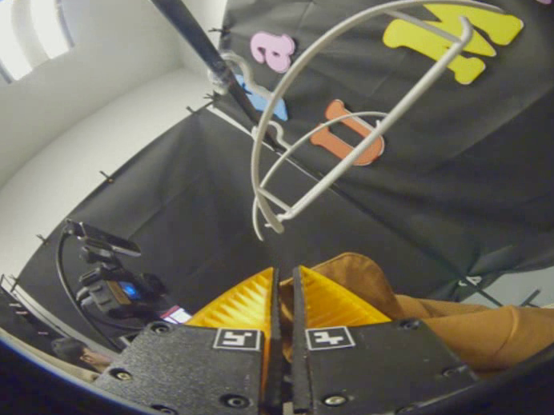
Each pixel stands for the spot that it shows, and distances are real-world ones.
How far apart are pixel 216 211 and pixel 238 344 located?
1223mm

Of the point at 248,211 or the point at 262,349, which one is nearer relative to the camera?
the point at 262,349

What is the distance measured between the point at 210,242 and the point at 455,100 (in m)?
1.384

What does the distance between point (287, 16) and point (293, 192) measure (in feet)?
2.853

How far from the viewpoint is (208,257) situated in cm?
136.8

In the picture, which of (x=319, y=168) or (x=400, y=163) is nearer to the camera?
(x=400, y=163)

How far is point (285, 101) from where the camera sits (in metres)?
0.954

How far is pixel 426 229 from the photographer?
89.7cm

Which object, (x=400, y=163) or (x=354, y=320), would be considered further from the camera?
(x=400, y=163)

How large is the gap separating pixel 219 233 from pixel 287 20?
1211 mm

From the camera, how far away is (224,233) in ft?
4.285

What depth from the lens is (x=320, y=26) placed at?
1.766 ft

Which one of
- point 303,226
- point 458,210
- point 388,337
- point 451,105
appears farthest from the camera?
point 303,226

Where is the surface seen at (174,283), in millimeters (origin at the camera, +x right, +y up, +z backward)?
(-600, -514, -1266)

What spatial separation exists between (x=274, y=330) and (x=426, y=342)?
5.9cm

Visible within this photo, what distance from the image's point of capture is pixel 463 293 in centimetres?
95.6

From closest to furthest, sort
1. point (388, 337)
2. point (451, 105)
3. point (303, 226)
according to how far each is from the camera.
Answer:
point (388, 337), point (451, 105), point (303, 226)

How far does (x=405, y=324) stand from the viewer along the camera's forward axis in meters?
0.072

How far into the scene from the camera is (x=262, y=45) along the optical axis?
739 mm

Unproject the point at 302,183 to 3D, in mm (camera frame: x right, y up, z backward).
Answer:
(120, 130, -1157)

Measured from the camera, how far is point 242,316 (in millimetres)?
94

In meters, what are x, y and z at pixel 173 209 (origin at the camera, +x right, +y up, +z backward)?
(-0.567, -0.020, -1.243)

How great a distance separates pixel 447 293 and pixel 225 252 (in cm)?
134.7
